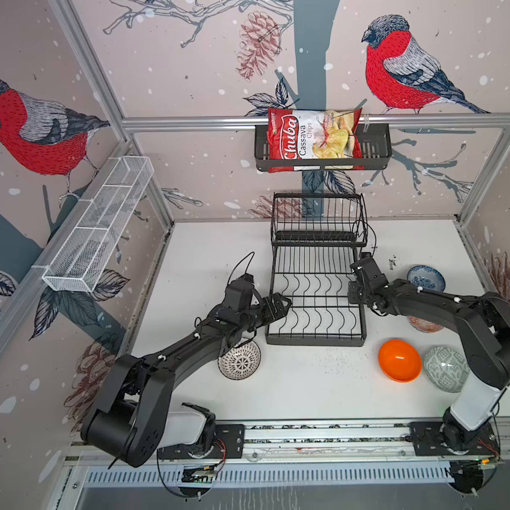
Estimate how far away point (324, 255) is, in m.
1.100
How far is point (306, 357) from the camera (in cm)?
88.3
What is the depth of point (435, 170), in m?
1.135
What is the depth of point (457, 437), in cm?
64.9
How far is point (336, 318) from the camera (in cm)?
95.1
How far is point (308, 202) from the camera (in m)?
1.228
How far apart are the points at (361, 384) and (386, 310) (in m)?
0.258
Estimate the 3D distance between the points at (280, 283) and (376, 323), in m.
0.327
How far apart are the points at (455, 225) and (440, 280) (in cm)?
36.1
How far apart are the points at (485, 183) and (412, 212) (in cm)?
27.6
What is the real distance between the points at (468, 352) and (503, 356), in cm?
4.9
